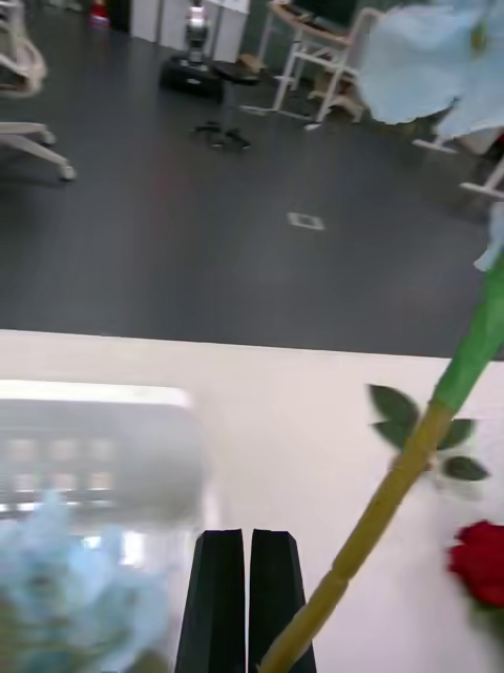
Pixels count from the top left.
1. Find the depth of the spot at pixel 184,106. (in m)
3.38 m
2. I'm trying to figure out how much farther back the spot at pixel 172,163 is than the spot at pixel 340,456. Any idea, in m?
2.13 m
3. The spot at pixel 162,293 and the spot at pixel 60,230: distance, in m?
0.55 m
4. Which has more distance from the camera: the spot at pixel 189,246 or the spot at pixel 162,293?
the spot at pixel 189,246
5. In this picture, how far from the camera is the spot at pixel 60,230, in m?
1.77 m
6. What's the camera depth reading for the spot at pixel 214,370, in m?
0.46 m
